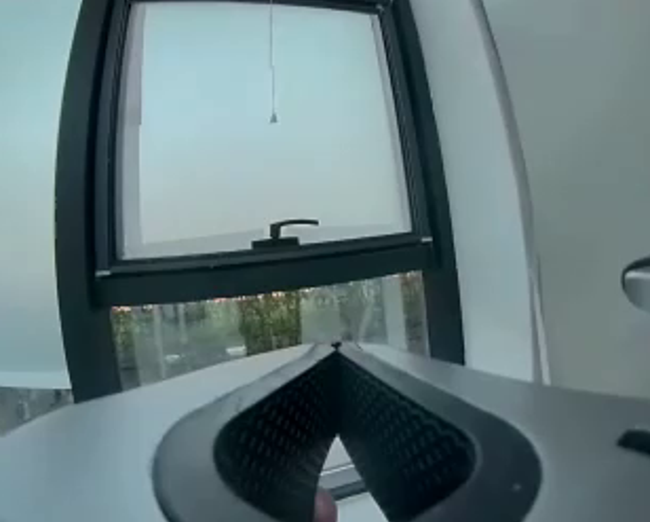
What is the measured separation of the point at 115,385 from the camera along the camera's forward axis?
699 millimetres

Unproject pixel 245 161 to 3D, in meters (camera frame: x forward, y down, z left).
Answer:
(0.794, -0.256, 0.211)

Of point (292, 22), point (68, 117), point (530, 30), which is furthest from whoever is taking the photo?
point (292, 22)

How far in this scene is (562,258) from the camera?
1.675 feet

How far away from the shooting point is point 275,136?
812mm

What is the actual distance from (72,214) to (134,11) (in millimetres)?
608

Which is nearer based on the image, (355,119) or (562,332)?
(562,332)

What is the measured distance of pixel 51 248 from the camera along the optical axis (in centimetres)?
65.9

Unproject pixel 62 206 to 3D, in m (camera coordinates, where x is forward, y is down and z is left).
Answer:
(0.579, -0.095, 0.576)

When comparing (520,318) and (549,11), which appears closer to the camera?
(549,11)

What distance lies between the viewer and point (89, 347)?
613 millimetres

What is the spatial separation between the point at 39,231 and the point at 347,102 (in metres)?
0.916

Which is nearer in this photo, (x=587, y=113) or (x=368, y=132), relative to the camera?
(x=587, y=113)

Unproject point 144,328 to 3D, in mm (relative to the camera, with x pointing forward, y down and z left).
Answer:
(762, 184, 454)

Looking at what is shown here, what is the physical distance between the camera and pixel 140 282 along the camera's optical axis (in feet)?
2.220

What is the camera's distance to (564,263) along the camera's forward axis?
1.662ft

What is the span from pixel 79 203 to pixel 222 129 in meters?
0.397

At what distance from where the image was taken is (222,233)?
2.578 feet

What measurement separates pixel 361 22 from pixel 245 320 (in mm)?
1004

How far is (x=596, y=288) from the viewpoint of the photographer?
450 millimetres

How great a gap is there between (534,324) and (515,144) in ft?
1.243

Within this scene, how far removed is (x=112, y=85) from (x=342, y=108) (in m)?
0.632

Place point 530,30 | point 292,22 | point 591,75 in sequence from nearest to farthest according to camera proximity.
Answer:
point 591,75
point 530,30
point 292,22
